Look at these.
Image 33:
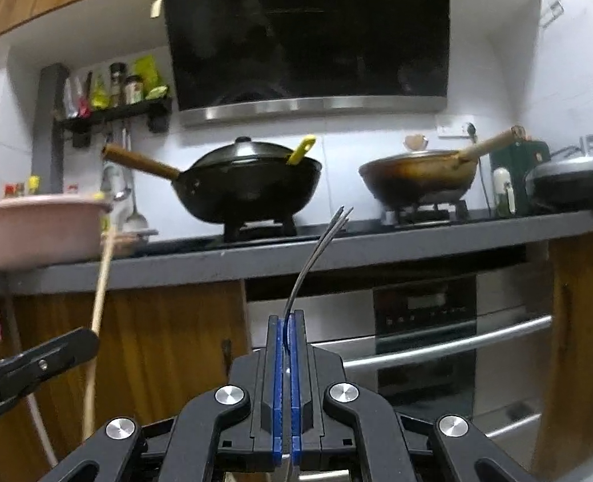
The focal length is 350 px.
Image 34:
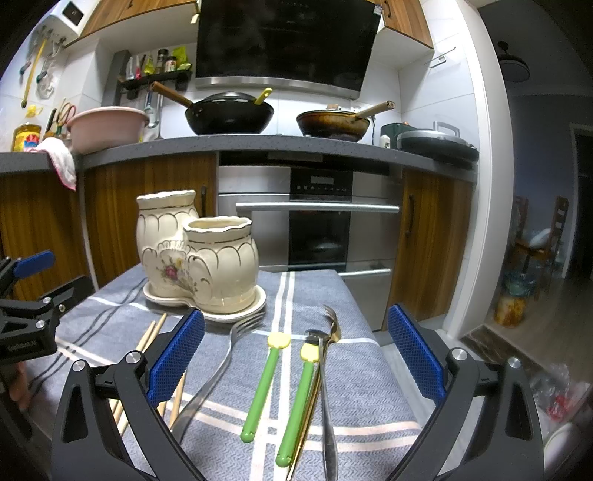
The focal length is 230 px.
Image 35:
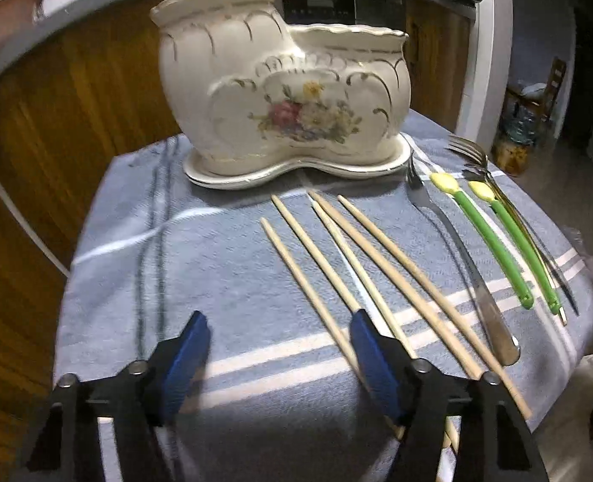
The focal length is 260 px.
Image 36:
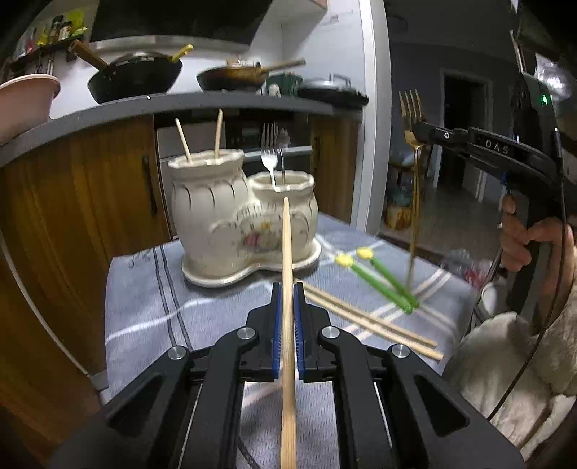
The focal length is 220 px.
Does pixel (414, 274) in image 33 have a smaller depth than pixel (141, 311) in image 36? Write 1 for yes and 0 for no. 0
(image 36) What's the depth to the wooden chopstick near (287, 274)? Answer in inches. 5.2 in.
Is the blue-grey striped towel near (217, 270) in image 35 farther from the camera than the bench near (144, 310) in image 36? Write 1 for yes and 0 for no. 0
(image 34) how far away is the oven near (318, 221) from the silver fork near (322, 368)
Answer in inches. 20.5 in.
